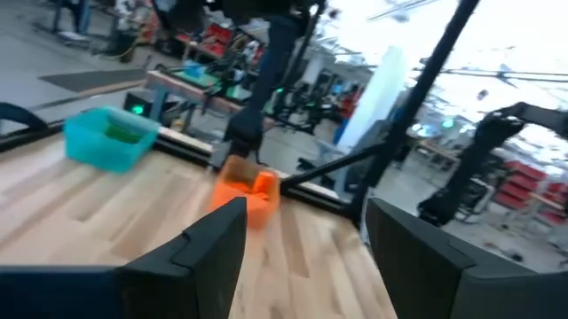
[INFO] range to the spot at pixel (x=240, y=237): 9.3cm
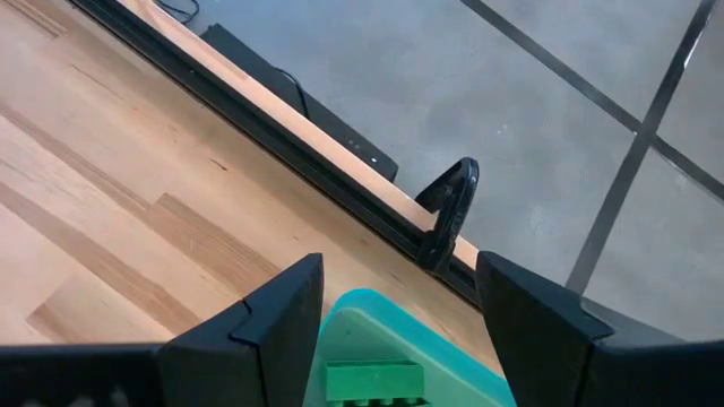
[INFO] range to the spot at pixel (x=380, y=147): 127.7cm
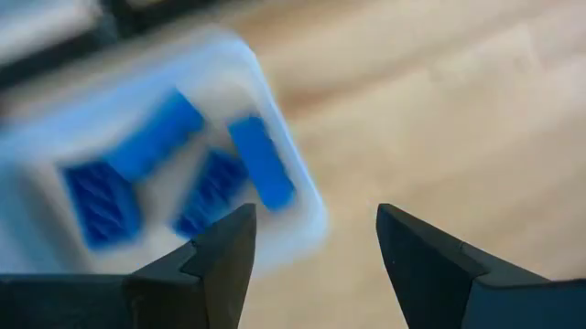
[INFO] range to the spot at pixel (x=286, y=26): 22.1cm
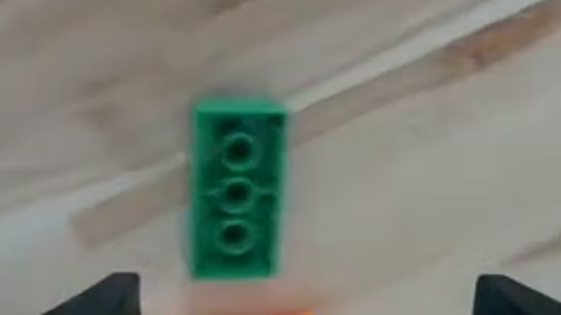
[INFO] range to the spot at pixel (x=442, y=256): 29.4cm
